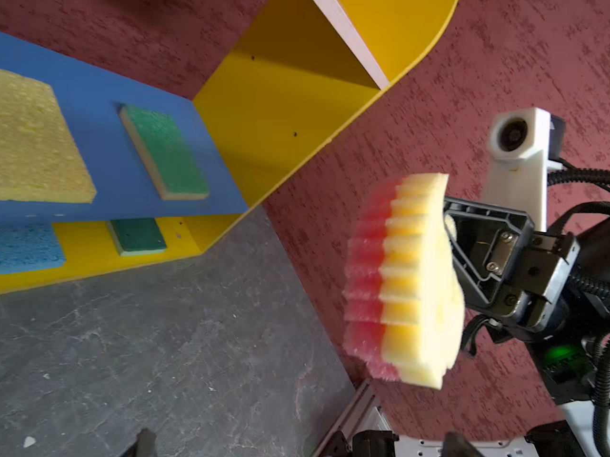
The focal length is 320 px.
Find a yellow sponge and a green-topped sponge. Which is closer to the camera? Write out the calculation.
Yellow sponge: pixel (31, 166), depth ≈ 26.5 cm
Green-topped sponge: pixel (158, 140), depth ≈ 39.6 cm
Compare the depths: 26.5 < 39.6
Closer to the camera: yellow sponge
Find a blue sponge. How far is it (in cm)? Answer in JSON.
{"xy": [5, 249], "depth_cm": 34.1}
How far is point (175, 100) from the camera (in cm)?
50.2
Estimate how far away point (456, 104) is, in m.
0.671
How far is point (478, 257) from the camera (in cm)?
22.1
